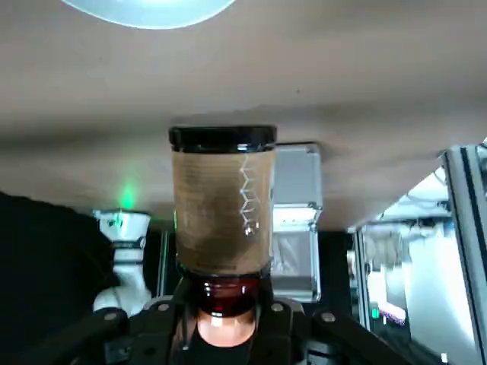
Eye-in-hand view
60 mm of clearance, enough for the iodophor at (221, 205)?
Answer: yes
